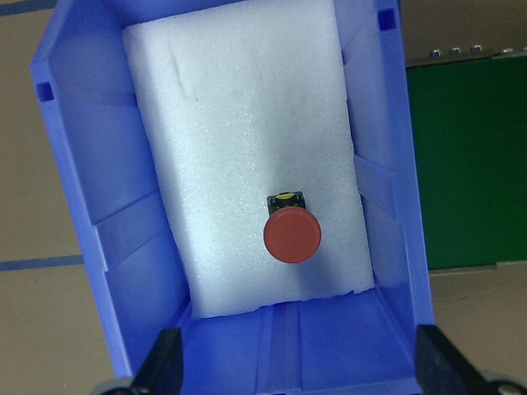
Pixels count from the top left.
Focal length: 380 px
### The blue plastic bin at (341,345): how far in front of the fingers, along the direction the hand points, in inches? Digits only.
3.9

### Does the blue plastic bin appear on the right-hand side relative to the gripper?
Yes.

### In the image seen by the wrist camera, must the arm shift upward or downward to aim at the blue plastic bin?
down

